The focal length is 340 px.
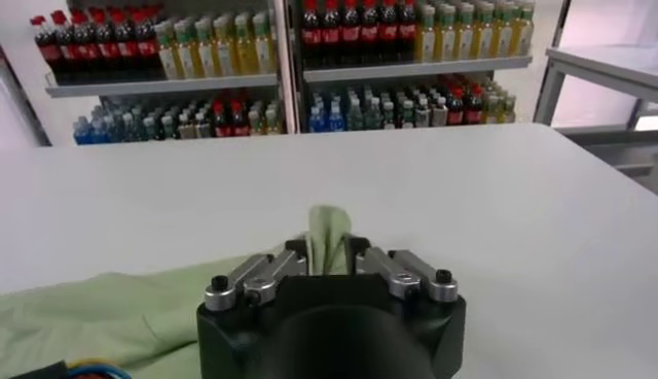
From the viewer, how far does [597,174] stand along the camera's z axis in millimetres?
424

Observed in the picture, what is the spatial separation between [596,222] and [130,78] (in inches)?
58.93

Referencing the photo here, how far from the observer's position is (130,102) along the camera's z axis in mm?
1544

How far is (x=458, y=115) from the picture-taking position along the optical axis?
1394mm

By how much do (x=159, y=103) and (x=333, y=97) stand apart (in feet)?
2.599

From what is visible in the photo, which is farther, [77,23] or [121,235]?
[77,23]

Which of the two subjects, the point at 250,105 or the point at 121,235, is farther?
the point at 250,105

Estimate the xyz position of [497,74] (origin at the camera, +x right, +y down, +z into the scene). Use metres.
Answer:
(0.801, -0.578, 1.652)

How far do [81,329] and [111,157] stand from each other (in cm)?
35.9

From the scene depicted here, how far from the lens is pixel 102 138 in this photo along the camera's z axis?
140.3 cm

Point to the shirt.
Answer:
(327, 236)

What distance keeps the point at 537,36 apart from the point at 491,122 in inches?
13.63

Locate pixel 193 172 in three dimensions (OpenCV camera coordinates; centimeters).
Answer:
(-19.6, -3.0, 47.9)

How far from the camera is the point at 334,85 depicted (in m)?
1.562

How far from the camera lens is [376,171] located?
458 millimetres

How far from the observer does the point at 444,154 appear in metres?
0.490

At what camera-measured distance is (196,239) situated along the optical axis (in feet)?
1.152
